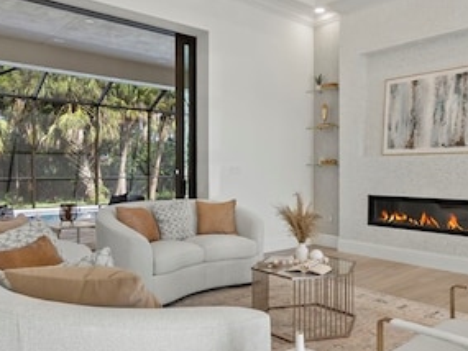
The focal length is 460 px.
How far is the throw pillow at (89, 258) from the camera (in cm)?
212.3
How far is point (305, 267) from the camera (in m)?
3.264
